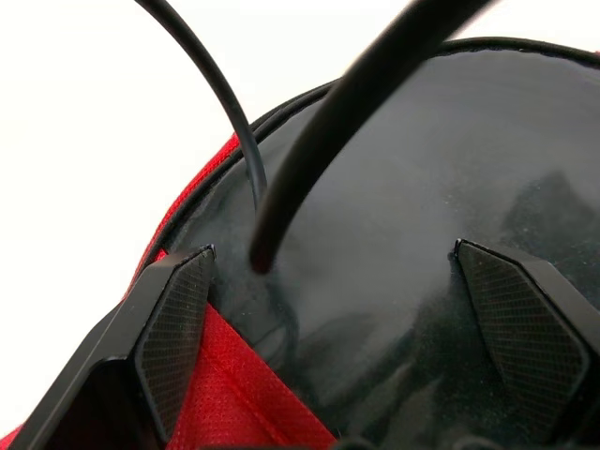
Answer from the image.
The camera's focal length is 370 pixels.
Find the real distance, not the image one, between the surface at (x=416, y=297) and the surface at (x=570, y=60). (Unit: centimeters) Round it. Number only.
12
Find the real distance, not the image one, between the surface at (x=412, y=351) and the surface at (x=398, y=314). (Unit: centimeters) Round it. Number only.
1
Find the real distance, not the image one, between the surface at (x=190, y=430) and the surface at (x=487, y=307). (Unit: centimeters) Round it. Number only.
7
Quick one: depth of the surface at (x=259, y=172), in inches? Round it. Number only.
4
